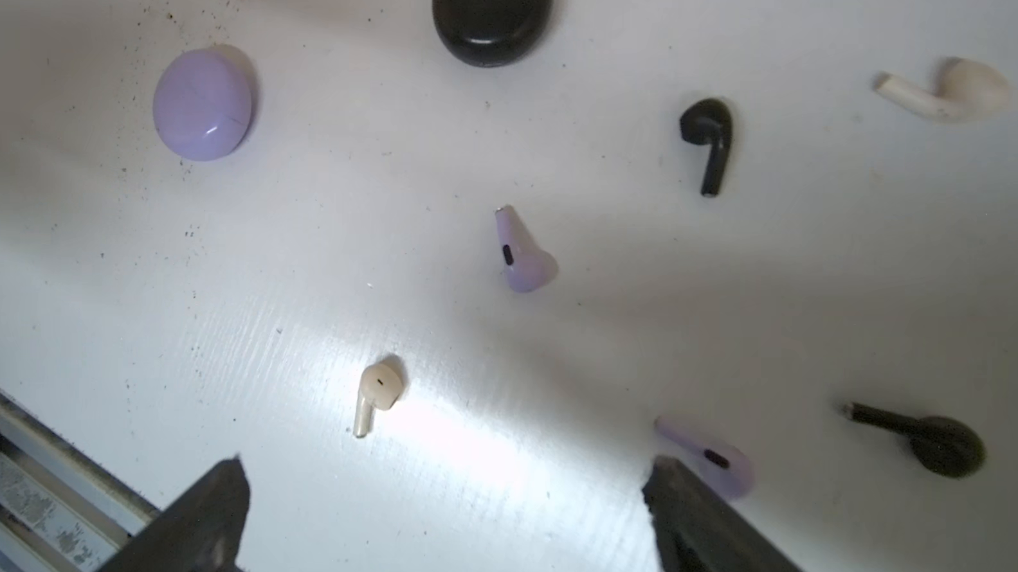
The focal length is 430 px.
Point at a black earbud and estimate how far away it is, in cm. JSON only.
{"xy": [708, 119], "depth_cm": 15.5}
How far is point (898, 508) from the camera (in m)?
0.141
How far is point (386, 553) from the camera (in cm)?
18.2
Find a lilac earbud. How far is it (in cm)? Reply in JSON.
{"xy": [528, 263], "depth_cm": 16.7}
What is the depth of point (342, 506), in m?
0.188
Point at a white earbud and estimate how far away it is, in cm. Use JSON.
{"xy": [382, 387], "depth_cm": 17.6}
